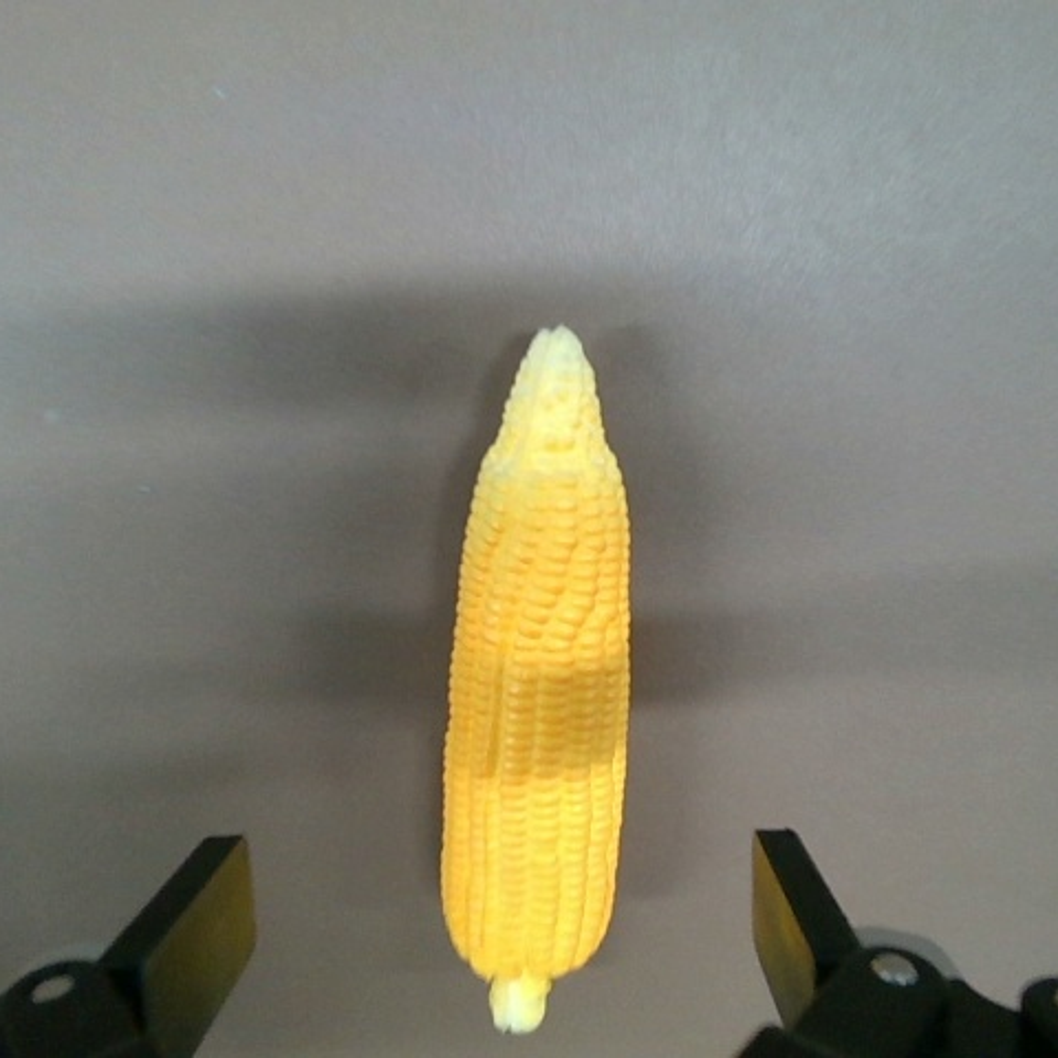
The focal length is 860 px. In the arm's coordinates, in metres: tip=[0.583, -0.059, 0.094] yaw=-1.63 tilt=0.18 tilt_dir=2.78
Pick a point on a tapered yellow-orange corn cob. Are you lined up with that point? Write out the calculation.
Tapered yellow-orange corn cob: pixel (538, 688)
Going straight down, the gripper lands at: (527, 709)
Offset right in the image ≈ 0.004 m
Offset up in the image ≈ 0.006 m
Image right, in the arm's axes = (cos(yaw), sin(yaw)) = (cos(-1.63), sin(-1.63)) = (-0.059, -0.998)
Image up, in the arm's axes = (-sin(yaw), cos(yaw)) = (0.998, -0.059)
Move = offset right · image right + offset up · image up = 0.004 · (-0.059, -0.998) + 0.006 · (0.998, -0.059) = (0.006, -0.004) m
Target = tip + move = (0.583, -0.059) + (0.006, -0.004) = (0.589, -0.063) m
Distance to move = √(0.006² + (-0.004)²) = 0.007 m
Lined up (within 0.02 m)? 0.007 < 0.02, so yes
